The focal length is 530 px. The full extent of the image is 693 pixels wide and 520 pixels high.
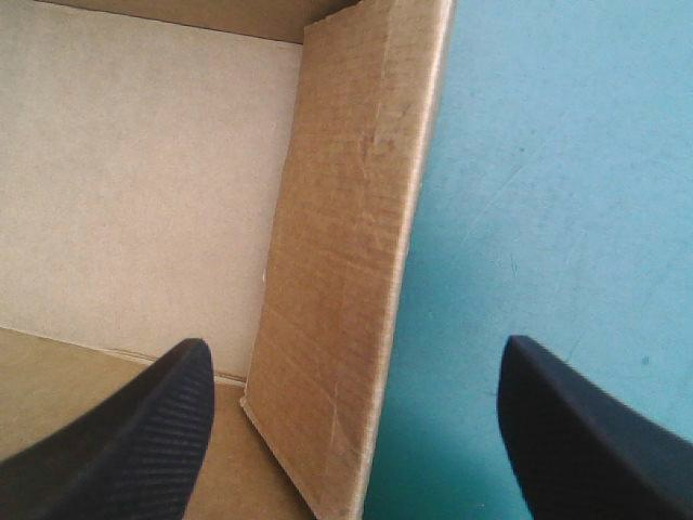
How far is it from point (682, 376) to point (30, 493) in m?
0.27

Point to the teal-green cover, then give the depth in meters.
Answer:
[552,163], 0.255 meters

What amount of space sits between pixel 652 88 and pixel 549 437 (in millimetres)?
212

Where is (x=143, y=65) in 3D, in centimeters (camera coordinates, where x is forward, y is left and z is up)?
(27.2, 10.2, 8.5)

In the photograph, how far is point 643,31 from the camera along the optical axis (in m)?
0.25

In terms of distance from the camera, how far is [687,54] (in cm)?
24.6

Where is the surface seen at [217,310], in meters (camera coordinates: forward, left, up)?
(0.273, 0.066, -0.039)

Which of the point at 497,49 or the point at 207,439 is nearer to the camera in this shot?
the point at 207,439

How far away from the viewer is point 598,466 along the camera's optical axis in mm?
78

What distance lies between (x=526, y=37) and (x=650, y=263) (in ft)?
0.40

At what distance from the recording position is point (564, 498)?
9.0cm

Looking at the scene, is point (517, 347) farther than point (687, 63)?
No

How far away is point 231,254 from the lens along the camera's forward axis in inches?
10.70

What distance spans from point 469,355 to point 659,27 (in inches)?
6.93

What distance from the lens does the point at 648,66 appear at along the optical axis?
248 mm

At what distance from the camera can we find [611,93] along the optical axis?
0.25m

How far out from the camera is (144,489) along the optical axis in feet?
0.28
